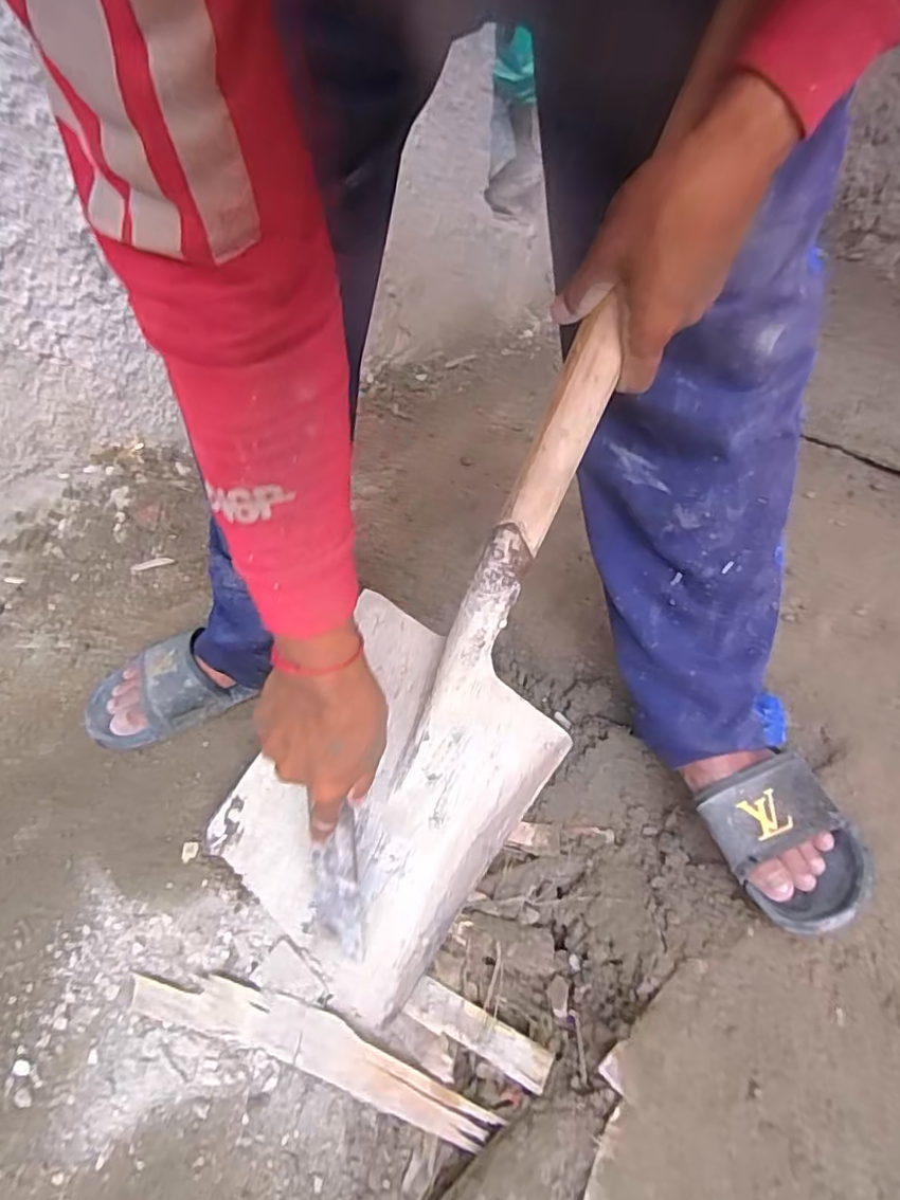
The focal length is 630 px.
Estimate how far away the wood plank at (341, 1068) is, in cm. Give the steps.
Edge pixels: (139, 976), (499, 1127)
Physical size ≈ 31.1 cm
Size in the image = √((499 − 139)² + (1127 − 976)²) = 390 px
Depth = focal length × physical size ÷ size in the image = 630 × 31.1 ÷ 390 = 50.2 cm
